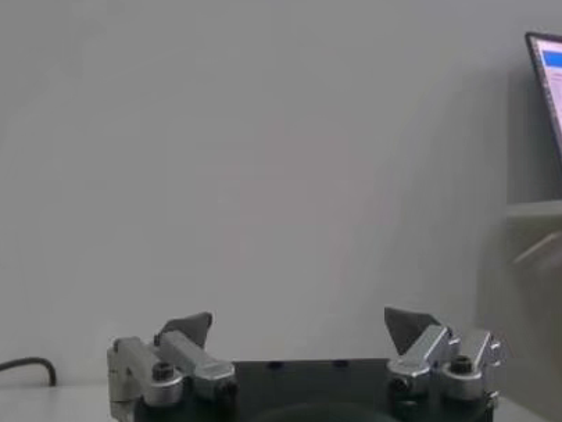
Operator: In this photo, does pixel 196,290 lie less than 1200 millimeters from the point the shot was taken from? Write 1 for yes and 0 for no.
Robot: 1
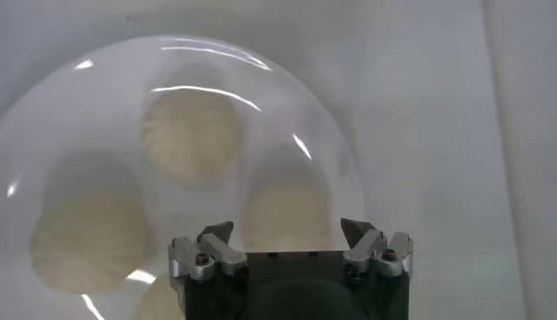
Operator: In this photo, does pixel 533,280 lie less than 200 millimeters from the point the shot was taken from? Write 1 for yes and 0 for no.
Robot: 0
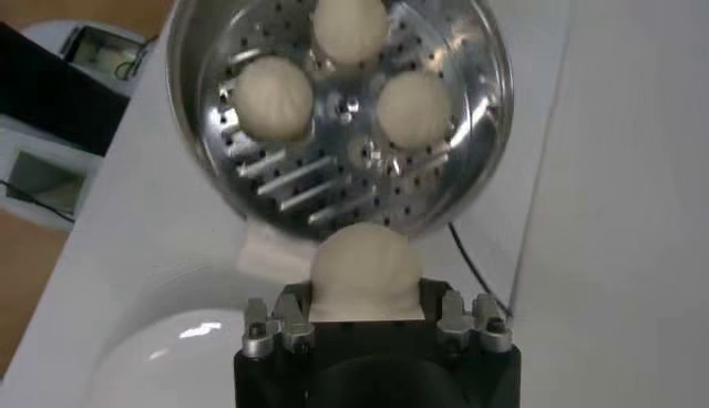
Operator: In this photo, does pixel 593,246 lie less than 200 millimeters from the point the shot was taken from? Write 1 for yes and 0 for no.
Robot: 0
